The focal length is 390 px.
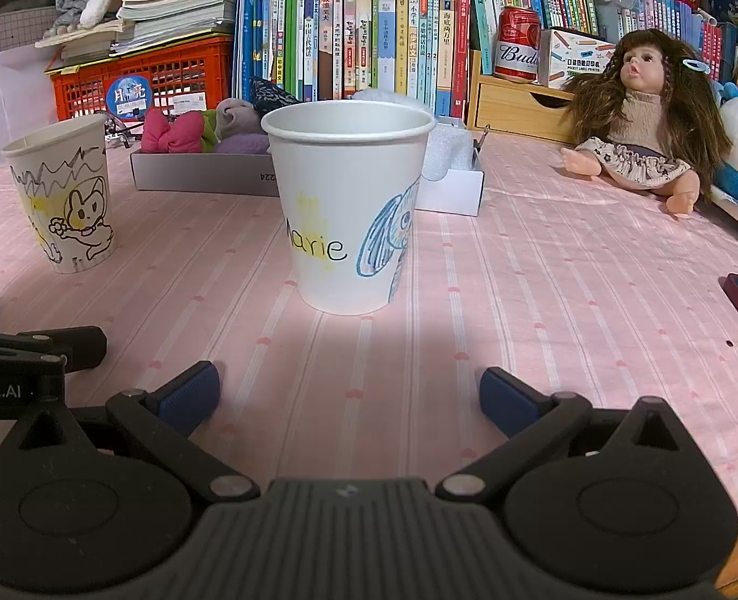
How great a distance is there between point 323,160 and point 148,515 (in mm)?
128

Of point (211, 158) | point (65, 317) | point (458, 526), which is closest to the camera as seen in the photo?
point (458, 526)

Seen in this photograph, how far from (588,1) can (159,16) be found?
2.279 feet

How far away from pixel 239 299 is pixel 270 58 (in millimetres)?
482

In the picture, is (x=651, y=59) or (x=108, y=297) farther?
(x=651, y=59)

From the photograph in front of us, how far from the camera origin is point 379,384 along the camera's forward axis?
0.521ft

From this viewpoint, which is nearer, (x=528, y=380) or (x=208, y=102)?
(x=528, y=380)

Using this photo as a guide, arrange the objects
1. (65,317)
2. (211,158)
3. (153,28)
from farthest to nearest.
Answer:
(153,28)
(211,158)
(65,317)

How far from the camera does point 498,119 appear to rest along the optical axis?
536 millimetres

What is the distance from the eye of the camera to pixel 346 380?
6.29 inches

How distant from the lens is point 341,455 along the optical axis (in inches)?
5.18

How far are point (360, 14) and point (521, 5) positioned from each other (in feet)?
0.867

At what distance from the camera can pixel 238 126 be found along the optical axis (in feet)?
1.104

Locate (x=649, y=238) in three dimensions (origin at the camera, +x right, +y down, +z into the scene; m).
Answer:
(0.251, -0.050, 0.289)

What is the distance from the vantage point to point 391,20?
1.657ft

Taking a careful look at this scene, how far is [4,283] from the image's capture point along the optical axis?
0.621 ft

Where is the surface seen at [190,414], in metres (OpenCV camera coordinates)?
(-0.054, 0.036, 0.111)

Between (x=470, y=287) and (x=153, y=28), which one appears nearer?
(x=470, y=287)

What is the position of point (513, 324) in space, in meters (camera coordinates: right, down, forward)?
(0.073, 0.013, 0.192)

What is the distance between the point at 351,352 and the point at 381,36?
55.0cm

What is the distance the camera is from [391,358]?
0.170m

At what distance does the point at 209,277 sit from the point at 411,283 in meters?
0.112

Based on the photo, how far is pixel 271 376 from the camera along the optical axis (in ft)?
0.521
